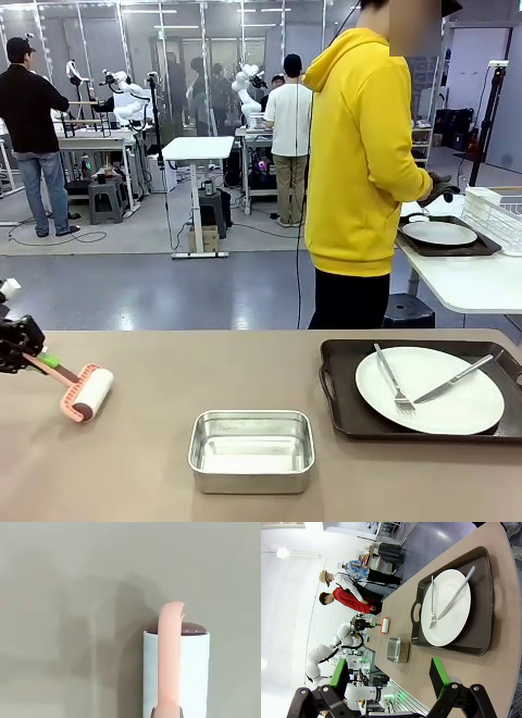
What depth does the camera see the surface at (x=107, y=695) at in cm? 22.6 cm
If I'm looking through this camera, how far away is the roll @ (x=194, y=676) in cm? 20.1 cm
closer to camera: the surface at (x=98, y=615) or the surface at (x=0, y=677)? the surface at (x=0, y=677)
I want to know how far the surface at (x=107, y=695) is from the roll @ (x=194, y=676). Give it in cm. 6.1 cm
